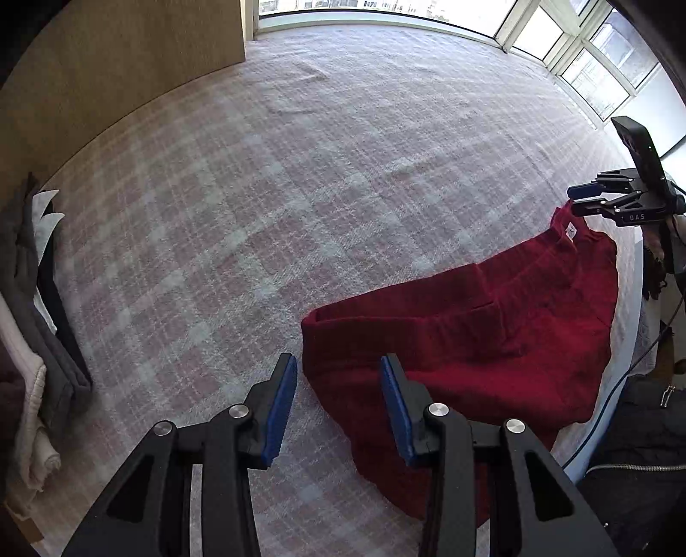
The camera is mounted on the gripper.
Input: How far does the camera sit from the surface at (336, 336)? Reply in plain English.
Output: The surface at (336, 336) sits about 14.1 cm away.
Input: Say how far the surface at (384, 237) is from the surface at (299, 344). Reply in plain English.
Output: Straight line: 8.9 cm.
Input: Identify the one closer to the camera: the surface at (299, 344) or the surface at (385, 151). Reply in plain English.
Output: The surface at (299, 344) is the nearer one.
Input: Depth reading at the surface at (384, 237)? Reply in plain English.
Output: I'd say 17.3 cm.
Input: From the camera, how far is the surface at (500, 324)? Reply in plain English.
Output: Somewhere near 15.7 cm.
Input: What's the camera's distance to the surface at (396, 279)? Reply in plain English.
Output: 16.6 cm or so.
